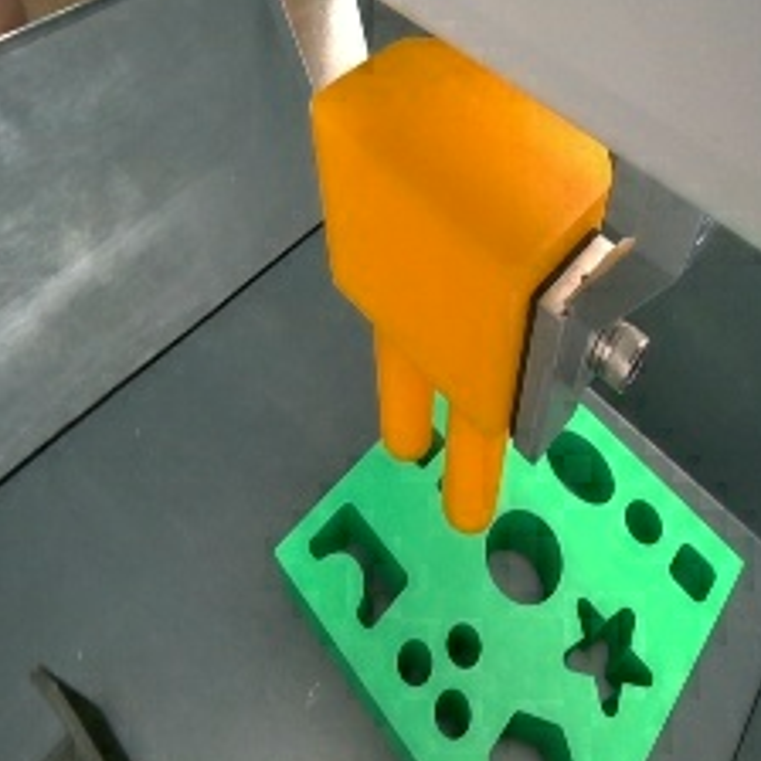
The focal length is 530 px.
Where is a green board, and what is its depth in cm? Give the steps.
Pixel: (569, 633)
Edge pixels: (395, 740), (657, 479)
Span in pixels = sqrt((657 - 395)^2 + (740 - 479)^2) = 370 px
Physical span ≈ 23.3 cm
Depth = focal length * physical span / span in pixels = 530 * 23.3 / 370 = 33.4 cm
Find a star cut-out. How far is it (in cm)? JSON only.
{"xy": [606, 650], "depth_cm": 38.0}
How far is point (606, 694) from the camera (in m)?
0.367
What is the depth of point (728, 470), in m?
0.428
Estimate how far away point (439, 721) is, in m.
0.355
